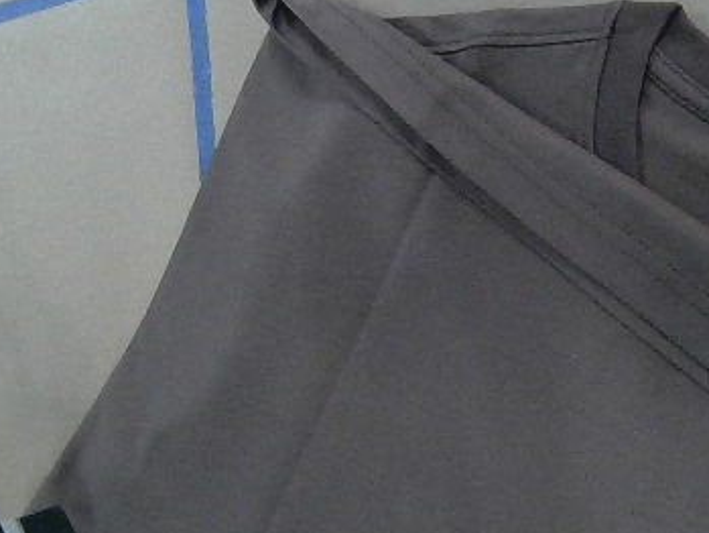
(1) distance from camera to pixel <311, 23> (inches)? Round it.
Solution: 16 in
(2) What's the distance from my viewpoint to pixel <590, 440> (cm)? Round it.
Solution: 33 cm
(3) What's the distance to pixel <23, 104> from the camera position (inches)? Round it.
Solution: 19 in
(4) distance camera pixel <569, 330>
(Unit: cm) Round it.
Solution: 34 cm
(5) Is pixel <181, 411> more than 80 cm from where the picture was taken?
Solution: no
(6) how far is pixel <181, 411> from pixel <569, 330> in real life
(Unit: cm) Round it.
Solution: 18 cm
